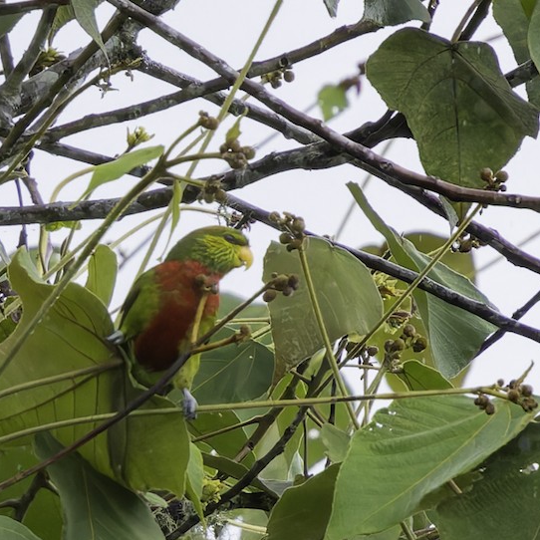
- How far is the green leaf at [67, 398] from me, looking through this camera?
- Roughly 116.2 centimeters
- How far is the large heart-shaped leaf at [535, 518] from me, looking through this camera?
- Roughly 110.1 centimeters
- How far is the parrot at [179, 305] from me, looking through this camera?
- Roughly 119.2 centimeters
- How far is pixel [169, 280] from me, looking through this camera?
- Roughly 121.5 centimeters
